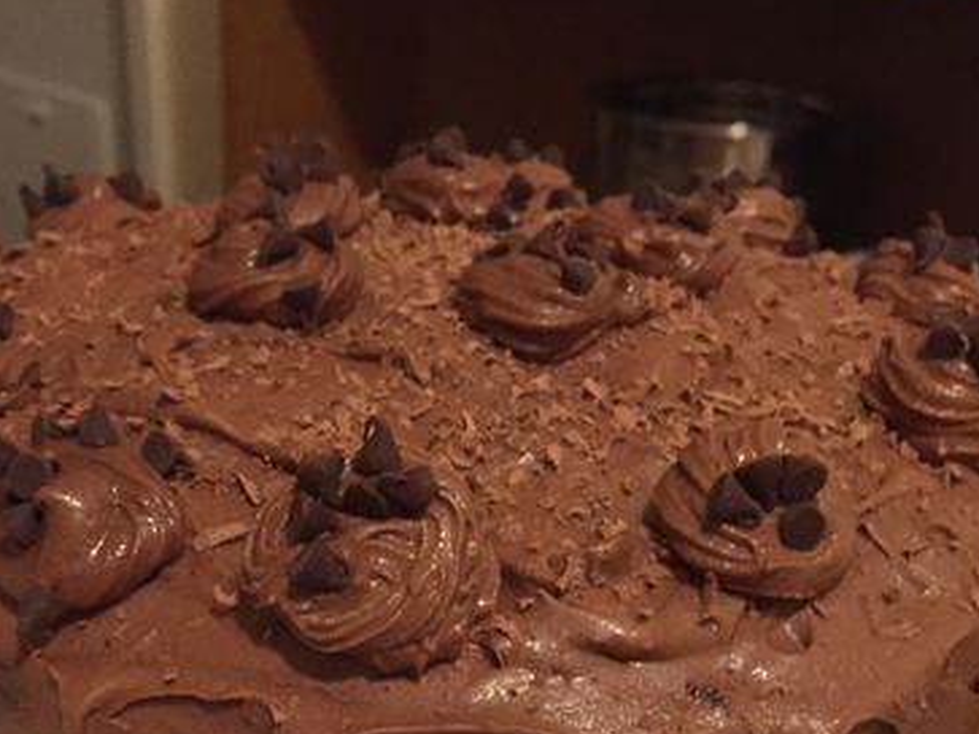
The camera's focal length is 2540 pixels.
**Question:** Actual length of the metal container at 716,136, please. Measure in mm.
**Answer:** Somewhere around 180 mm.

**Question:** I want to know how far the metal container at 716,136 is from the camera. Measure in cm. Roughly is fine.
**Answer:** Approximately 190 cm.

